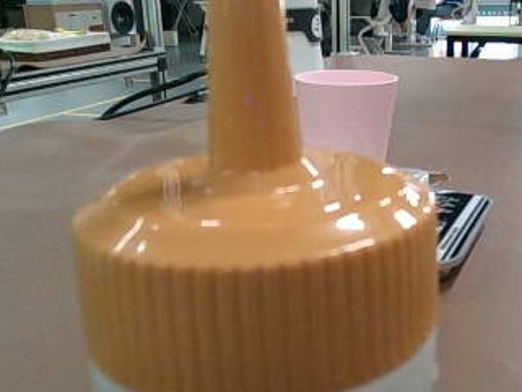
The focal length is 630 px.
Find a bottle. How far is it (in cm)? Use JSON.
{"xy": [259, 277], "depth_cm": 7.5}
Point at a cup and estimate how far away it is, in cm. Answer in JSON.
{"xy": [347, 106], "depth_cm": 44.0}
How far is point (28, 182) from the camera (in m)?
0.62
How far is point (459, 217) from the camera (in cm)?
47.5
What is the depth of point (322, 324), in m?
0.08
